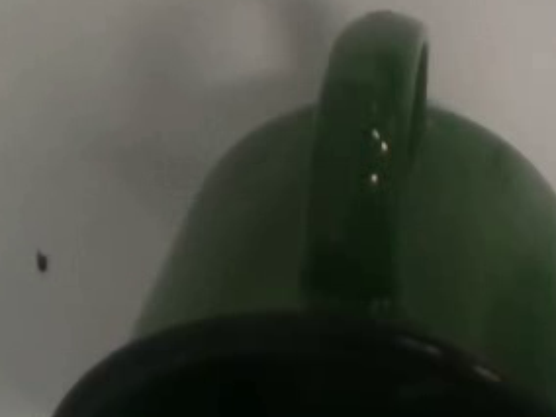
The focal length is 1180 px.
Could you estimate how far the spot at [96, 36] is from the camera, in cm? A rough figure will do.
Measured from the camera, the spot at [96, 36] is 24 centimetres away.

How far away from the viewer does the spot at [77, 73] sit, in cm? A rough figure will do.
The spot at [77, 73] lies at roughly 24 centimetres from the camera.

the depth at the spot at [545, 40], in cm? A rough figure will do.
From the look of it, the spot at [545, 40] is 22 centimetres from the camera.

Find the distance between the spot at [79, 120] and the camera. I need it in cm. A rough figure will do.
The spot at [79, 120] lies at roughly 25 centimetres from the camera.

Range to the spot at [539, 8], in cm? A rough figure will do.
From the look of it, the spot at [539, 8] is 22 centimetres from the camera.

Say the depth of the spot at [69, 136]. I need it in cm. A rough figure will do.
In this image, the depth of the spot at [69, 136] is roughly 25 centimetres.

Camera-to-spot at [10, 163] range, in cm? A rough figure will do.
The distance between the lens and the spot at [10, 163] is 26 centimetres.

